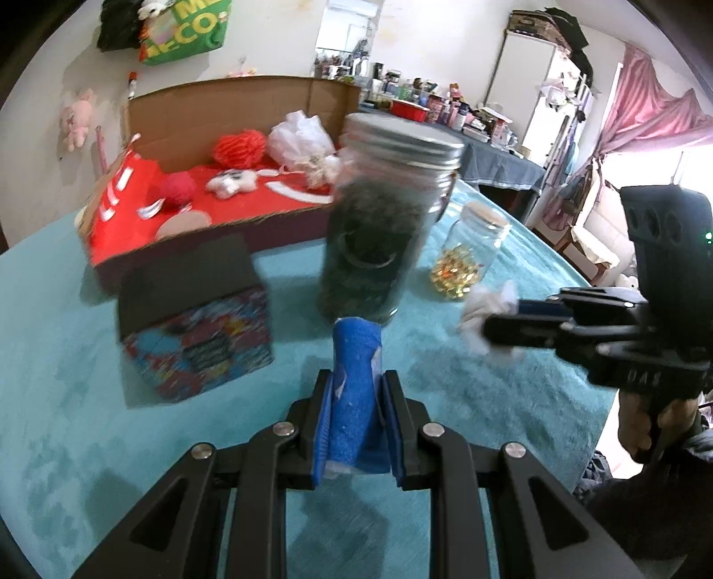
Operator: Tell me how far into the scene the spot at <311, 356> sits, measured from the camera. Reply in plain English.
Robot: Relative to the camera, the spot at <311, 356> sits at a depth of 0.163 meters.
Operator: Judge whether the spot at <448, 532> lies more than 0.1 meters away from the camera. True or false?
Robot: False
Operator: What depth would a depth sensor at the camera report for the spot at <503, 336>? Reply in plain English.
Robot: The distance between the camera and the spot at <503, 336> comes out to 0.134 meters.
